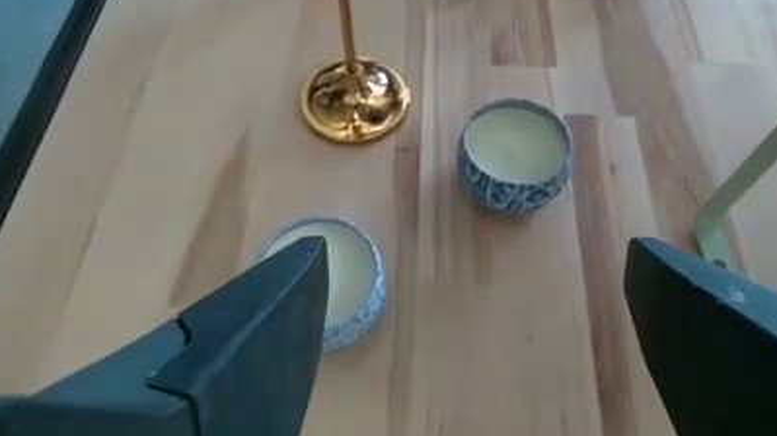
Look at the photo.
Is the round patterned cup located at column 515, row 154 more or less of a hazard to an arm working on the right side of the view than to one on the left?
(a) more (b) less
(a) more
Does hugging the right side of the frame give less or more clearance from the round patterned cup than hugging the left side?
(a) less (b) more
(a) less
